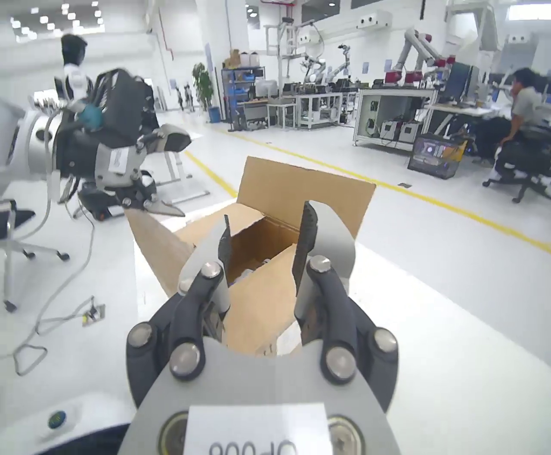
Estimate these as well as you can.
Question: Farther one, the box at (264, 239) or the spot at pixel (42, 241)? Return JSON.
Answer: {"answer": "spot at pixel (42, 241)"}

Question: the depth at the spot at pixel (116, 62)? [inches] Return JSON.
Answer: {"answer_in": 234.9}

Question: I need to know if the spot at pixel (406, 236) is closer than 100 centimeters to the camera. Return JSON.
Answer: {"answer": false}

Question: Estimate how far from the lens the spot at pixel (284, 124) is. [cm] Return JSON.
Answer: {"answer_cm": 486.2}

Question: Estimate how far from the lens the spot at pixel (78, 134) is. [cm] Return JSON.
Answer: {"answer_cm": 23.4}

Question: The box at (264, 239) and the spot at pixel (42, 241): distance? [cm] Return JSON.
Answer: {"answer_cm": 239.8}

